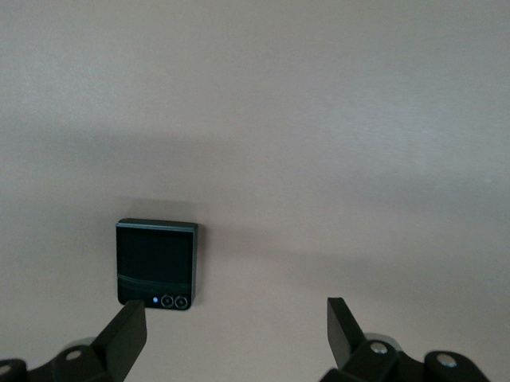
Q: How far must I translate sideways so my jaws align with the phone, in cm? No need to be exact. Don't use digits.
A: eight centimetres to the left
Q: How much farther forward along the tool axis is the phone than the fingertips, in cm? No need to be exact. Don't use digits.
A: eleven centimetres
